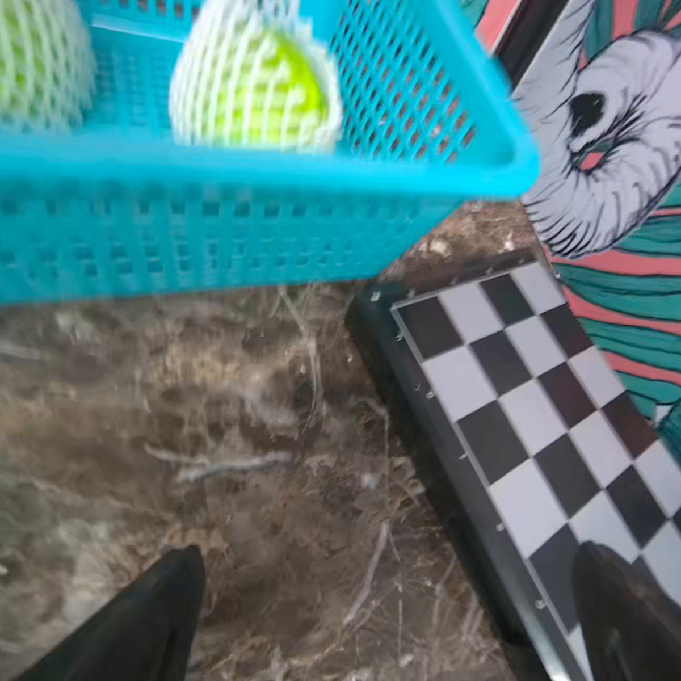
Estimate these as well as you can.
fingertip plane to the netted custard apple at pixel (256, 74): 0.150 m
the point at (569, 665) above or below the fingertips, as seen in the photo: below
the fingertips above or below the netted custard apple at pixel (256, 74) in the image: below
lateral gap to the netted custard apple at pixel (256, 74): 0.060 m left
